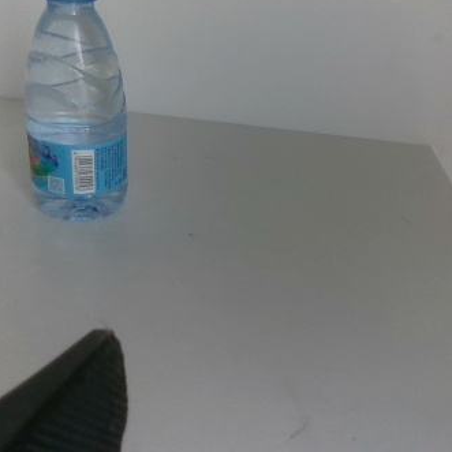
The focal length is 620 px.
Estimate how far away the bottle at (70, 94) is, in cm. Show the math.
True span ≈ 6.2 cm
Opposite edges: (26, 94), (123, 94)
Span in the image = 123 − 26 = 97 px
Depth = focal length × true span ÷ span in the image = 620 × 6.2 ÷ 97 = 39.6 cm
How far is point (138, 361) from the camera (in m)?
0.328
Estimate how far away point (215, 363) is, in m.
0.333
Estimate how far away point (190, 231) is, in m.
0.456
